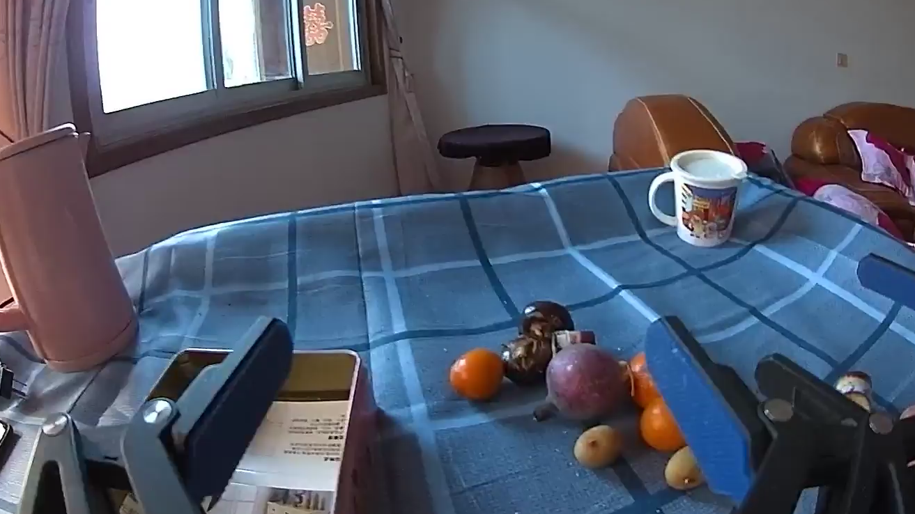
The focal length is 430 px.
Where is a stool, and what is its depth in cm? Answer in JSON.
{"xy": [500, 147], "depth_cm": 211.9}
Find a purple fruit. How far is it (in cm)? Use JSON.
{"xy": [585, 379], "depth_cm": 22.7}
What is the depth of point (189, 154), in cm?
114.4
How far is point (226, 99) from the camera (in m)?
1.357
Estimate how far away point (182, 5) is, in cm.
113.3
